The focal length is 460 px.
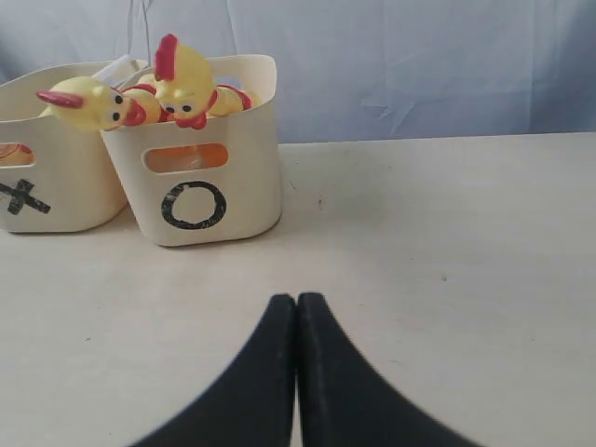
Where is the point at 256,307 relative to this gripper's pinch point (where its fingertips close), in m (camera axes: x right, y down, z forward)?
(-0.035, 0.059, 0.281)

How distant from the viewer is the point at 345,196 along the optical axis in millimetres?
551

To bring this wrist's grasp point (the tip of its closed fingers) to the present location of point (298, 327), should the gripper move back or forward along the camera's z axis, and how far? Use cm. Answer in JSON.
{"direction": "back", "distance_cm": 2.4}

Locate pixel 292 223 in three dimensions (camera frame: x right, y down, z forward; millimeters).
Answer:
(-5, 22, 511)

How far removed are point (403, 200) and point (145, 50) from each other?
547 mm

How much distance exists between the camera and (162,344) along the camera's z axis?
1.239 ft

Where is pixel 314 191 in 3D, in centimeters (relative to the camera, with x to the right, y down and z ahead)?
(2.1, -1.6, 57.0)

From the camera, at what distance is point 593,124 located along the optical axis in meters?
0.736

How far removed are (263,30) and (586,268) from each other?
0.569 meters

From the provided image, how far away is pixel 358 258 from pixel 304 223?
0.087m

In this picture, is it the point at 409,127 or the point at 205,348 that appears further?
the point at 409,127

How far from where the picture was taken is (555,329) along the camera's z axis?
0.348 m

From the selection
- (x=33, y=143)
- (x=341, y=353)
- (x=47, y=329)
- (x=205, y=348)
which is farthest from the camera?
(x=33, y=143)

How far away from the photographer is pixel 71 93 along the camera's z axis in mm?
281

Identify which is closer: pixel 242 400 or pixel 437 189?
pixel 242 400

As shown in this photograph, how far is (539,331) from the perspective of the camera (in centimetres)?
34.8

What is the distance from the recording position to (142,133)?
1.381 ft

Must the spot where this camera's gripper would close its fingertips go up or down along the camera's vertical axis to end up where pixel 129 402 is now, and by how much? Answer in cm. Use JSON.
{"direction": "down", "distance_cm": 11.1}

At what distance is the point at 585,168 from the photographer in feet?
1.802

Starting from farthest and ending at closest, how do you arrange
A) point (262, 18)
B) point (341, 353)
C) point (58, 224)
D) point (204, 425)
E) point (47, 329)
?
point (262, 18)
point (58, 224)
point (47, 329)
point (341, 353)
point (204, 425)

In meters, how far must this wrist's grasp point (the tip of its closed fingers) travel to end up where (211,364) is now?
0.259

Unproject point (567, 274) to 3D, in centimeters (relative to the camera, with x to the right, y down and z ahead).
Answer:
(23.2, 6.0, 39.8)

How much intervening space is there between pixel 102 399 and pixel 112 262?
0.571 feet

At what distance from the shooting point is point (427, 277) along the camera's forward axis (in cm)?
41.2

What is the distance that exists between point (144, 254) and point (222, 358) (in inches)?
7.07

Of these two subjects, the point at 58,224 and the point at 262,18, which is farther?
the point at 262,18

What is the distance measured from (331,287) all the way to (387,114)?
1.454ft
